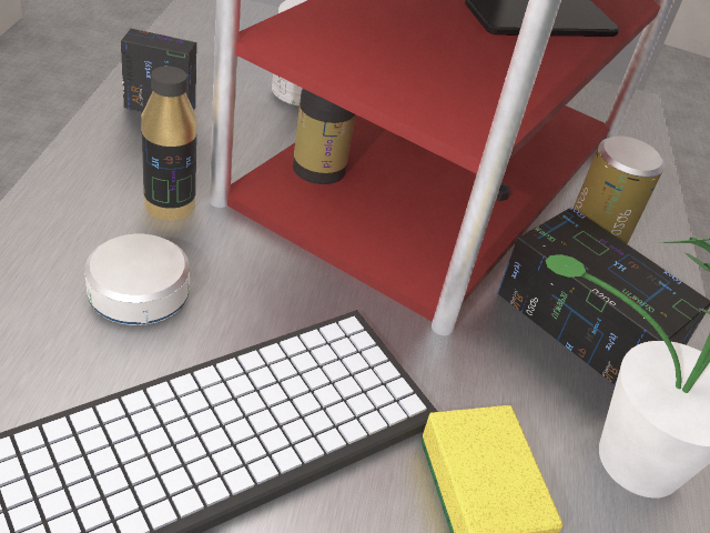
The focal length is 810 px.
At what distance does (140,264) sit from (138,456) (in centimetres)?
18.0

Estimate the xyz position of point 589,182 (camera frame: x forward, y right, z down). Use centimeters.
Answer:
(79.8, 23.3, -8.3)

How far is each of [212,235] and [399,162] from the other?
0.778 ft

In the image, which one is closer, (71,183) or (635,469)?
(635,469)

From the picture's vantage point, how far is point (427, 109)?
0.67 meters

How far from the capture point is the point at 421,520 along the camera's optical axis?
0.59 m

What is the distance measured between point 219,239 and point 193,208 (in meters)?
0.05

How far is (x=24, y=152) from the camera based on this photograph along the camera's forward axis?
1.95 metres

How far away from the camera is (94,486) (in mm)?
555

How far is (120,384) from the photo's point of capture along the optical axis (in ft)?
2.10

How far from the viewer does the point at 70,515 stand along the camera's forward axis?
537mm

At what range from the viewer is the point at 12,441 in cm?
57.5

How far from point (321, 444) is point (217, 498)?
0.287 feet

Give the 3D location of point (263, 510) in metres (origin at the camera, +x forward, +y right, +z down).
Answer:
(0.578, -0.065, 0.173)

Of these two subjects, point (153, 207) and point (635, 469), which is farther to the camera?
point (153, 207)

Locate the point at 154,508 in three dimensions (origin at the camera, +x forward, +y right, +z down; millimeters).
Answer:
(549, -134, 162)

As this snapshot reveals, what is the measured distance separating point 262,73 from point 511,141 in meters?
0.51

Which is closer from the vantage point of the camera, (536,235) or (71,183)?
(536,235)

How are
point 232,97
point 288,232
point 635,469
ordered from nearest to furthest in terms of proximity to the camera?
point 635,469
point 232,97
point 288,232

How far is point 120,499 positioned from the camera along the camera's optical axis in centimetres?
55.1

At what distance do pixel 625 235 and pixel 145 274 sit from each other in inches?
18.44

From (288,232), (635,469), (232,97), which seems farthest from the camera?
(288,232)

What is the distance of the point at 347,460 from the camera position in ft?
1.99
